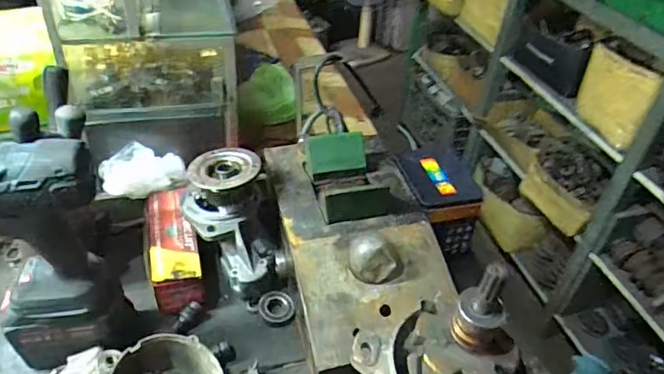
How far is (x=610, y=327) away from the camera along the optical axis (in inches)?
59.36

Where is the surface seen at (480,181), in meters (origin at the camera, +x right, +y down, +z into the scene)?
(0.581, -0.022, 1.979)

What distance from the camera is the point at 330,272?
59.7 cm

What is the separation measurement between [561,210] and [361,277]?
3.742 ft

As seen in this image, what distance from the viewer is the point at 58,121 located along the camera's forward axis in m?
0.580

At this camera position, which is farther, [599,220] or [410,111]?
[410,111]

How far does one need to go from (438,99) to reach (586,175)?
79.7 cm

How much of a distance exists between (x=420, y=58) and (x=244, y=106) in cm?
155.2

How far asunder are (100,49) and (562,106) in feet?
4.155

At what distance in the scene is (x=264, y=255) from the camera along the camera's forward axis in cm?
70.8

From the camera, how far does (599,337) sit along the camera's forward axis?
1.554m

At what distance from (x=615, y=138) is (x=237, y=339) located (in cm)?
112.2

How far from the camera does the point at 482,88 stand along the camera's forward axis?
1889 millimetres

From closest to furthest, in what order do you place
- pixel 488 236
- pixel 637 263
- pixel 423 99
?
pixel 637 263
pixel 488 236
pixel 423 99

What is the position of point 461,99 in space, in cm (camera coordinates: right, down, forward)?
(51.6, -34.6, 201.2)

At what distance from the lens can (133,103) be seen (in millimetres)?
742

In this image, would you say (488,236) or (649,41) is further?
(488,236)

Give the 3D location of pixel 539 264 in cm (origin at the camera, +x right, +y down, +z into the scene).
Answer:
(70.9, 26.7, 173.3)

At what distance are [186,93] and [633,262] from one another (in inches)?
48.42

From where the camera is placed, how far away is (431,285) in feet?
1.975

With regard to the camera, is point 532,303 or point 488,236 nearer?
point 532,303

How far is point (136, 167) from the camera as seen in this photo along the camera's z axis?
0.751 metres

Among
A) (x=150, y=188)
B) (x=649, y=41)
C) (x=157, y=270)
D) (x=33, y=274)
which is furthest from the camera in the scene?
(x=649, y=41)
